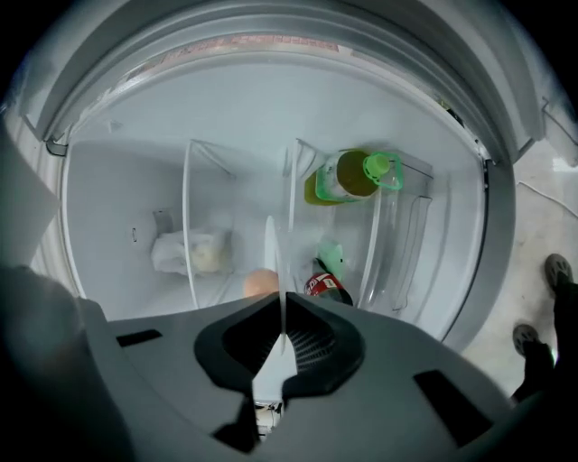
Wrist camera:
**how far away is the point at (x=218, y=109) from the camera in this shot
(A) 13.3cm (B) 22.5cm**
(A) 13.3cm

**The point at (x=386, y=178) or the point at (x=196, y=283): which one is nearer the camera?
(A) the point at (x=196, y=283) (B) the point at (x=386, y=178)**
(B) the point at (x=386, y=178)

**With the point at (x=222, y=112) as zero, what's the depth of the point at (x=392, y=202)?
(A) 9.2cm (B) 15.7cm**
(A) 9.2cm

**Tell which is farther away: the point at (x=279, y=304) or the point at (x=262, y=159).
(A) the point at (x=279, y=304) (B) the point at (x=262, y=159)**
(B) the point at (x=262, y=159)

